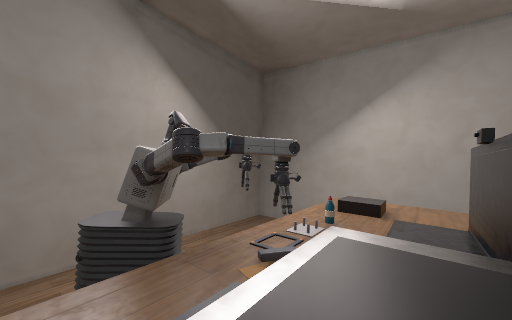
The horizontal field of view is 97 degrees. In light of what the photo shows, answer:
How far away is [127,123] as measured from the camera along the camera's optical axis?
261.9cm

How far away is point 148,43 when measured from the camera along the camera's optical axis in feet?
9.166

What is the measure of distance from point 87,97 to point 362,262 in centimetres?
282.5

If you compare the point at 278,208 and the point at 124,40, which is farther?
the point at 278,208

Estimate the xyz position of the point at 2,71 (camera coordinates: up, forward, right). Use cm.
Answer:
(72.0, 183.5, -206.3)

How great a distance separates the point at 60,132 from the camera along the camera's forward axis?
7.014 ft

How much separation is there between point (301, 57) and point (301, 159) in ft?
5.993

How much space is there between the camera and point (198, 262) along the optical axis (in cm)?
87.5

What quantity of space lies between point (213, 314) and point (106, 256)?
1.078 m

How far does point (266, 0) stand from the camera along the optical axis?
2619 millimetres

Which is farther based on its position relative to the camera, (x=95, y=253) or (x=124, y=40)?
(x=124, y=40)

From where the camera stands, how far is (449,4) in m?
2.582

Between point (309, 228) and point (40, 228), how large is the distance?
7.855 feet

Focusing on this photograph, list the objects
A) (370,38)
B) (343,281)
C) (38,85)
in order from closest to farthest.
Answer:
(343,281) → (38,85) → (370,38)

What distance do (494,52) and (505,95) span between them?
551 millimetres

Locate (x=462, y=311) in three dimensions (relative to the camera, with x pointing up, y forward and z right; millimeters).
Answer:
(-168, 249, 228)

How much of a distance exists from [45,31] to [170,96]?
4.248 ft

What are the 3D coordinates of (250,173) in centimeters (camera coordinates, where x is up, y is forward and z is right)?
(-27.0, 451.4, -11.0)

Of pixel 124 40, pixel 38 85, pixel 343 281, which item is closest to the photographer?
pixel 343 281

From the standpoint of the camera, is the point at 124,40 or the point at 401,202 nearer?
the point at 124,40

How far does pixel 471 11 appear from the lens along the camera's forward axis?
8.808 ft

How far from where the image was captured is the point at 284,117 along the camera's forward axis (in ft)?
14.674

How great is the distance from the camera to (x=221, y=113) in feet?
12.560
